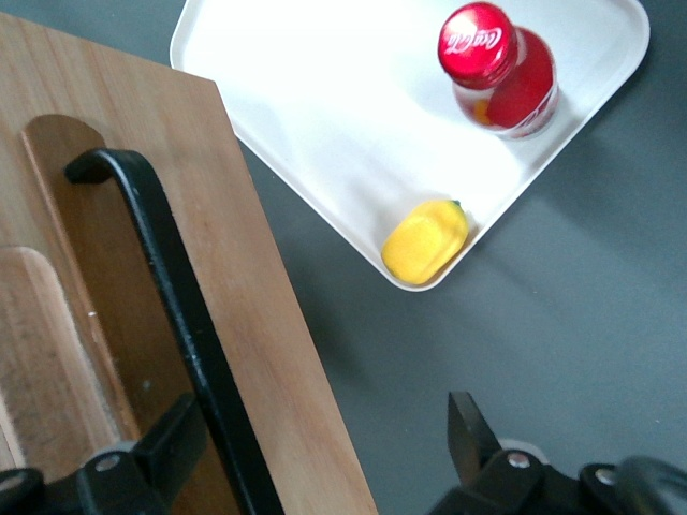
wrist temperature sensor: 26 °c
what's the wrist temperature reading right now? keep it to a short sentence the wrist temperature sensor reads 26 °c.
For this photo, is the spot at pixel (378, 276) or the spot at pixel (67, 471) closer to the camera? spot at pixel (67, 471)
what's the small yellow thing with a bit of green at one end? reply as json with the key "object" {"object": "yellow toy fruit or vegetable"}
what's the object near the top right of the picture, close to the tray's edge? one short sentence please it's a coca-cola bottle with a red cap.
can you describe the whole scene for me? a white tray with a bottle and a yellow fruit-like item sits on a dark grey-blue surface. on the left there's a wooden panel or box with a black bar handle. parts of a black gripper show along the bottom edge.
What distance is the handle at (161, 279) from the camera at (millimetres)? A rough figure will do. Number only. 133
